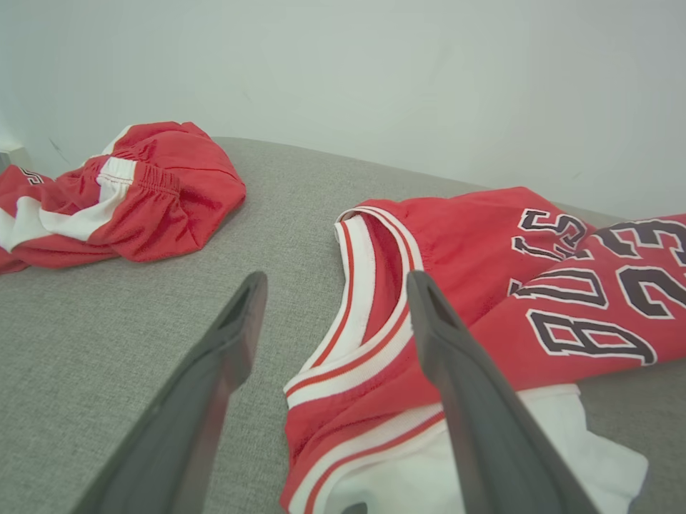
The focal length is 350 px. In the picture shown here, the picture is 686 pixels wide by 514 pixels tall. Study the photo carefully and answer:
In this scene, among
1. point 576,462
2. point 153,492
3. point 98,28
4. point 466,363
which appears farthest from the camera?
point 98,28

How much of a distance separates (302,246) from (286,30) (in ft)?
1.515

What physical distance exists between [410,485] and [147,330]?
0.165 m

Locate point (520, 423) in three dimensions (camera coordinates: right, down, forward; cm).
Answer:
(3.3, 3.1, 6.3)

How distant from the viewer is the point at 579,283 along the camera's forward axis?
210 mm

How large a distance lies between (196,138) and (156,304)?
0.181 meters

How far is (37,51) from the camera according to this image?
2.120 feet

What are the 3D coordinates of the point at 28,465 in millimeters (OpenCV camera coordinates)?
(-143, 95, 142)

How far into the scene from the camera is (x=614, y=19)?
479 millimetres

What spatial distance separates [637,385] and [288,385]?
0.695 ft

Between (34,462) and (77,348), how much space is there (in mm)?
61

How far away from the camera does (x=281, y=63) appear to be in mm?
585

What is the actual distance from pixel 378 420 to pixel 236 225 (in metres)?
0.197

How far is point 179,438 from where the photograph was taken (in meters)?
0.061

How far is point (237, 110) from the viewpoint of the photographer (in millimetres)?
639

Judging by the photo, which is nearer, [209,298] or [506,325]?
[506,325]

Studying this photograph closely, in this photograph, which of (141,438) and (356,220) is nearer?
(141,438)

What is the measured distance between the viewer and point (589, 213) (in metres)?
0.429

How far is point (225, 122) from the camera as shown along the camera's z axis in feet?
2.146

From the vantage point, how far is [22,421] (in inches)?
6.07

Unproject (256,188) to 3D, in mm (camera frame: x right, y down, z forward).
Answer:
(-85, -68, 345)

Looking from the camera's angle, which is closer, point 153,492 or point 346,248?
point 153,492

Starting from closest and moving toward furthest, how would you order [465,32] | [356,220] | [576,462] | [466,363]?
[466,363] → [576,462] → [356,220] → [465,32]
